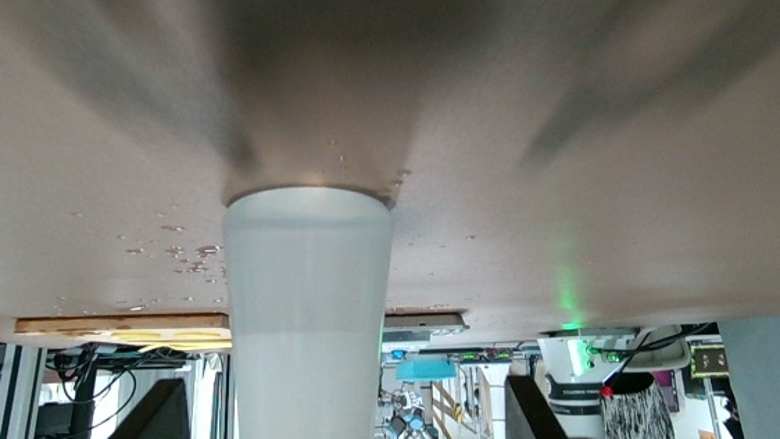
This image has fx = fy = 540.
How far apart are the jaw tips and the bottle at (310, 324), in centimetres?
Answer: Estimated at 3 cm.
